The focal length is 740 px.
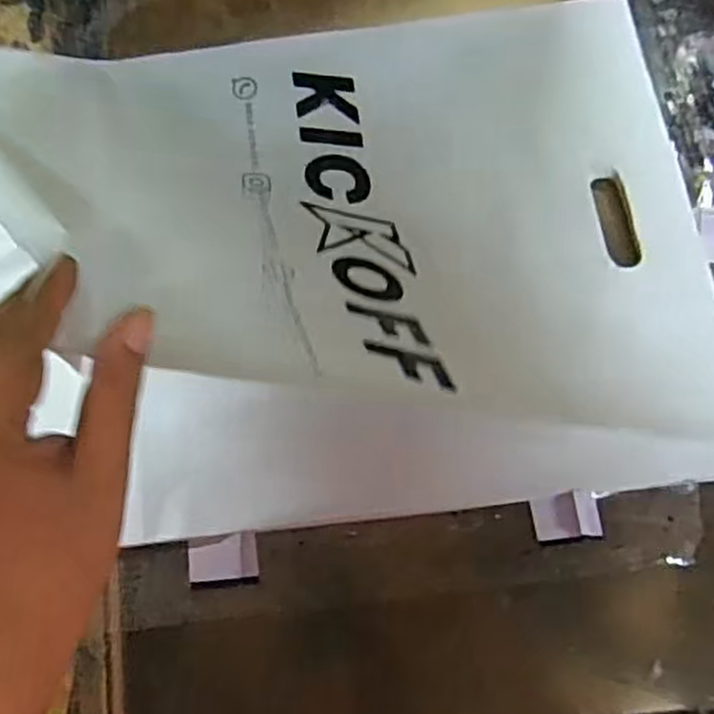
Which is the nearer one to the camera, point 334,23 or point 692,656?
point 692,656

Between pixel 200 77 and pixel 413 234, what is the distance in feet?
0.65

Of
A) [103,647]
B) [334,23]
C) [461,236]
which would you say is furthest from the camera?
[334,23]

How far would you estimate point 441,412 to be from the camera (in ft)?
1.53

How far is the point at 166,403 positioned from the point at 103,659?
157 millimetres

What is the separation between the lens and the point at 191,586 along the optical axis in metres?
0.45

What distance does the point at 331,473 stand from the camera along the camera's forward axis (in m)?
0.46

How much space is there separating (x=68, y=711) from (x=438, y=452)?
269mm

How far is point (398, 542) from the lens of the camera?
0.46 m

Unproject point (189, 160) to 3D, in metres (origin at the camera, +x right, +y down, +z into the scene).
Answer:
(-0.117, -0.136, 0.503)

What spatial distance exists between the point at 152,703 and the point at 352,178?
485 millimetres

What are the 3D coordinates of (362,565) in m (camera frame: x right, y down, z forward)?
(0.002, 0.128, 0.459)

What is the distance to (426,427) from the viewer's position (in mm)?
465

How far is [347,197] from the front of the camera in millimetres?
520

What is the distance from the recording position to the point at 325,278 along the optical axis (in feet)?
1.49

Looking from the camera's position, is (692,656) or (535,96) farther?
(535,96)

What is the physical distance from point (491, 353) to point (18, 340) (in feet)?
1.00

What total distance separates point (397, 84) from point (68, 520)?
40.9 cm

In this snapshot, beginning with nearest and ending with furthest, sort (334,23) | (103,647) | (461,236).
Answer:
(103,647) → (461,236) → (334,23)

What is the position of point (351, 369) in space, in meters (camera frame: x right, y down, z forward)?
(-0.005, 0.008, 0.454)

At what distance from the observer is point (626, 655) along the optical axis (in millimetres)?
457

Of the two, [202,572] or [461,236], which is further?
[461,236]

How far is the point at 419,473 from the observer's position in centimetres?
46.5
